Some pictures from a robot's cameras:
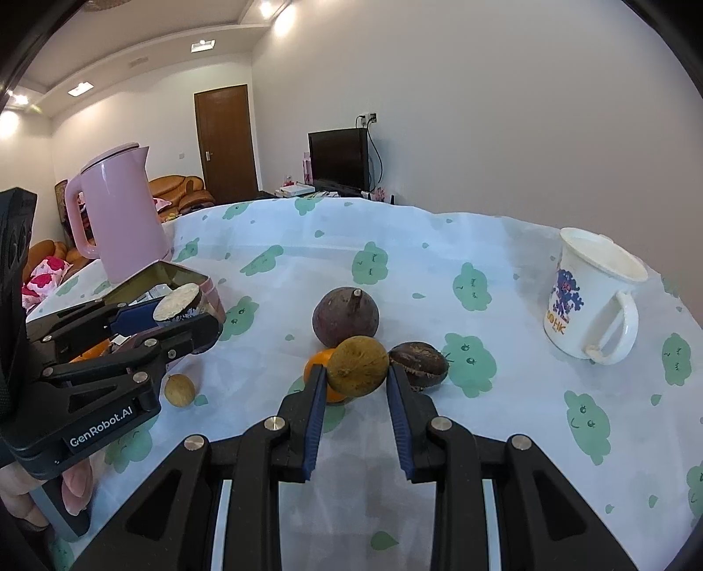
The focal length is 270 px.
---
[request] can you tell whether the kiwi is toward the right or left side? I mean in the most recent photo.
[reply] Left.
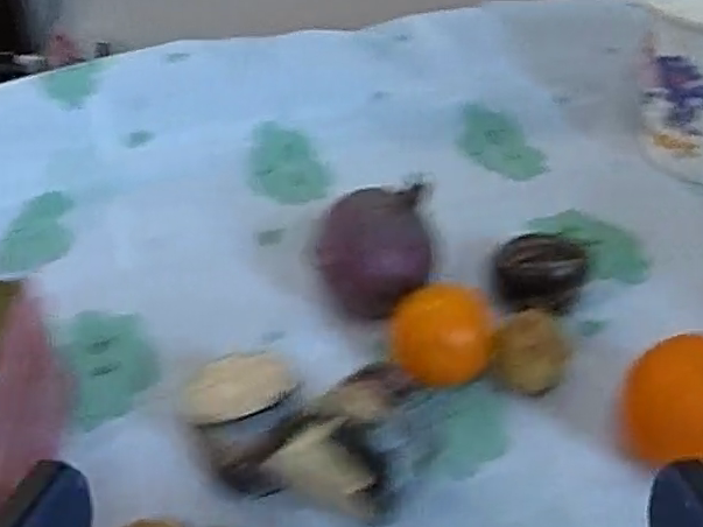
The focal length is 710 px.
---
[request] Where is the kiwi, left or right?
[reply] Right.
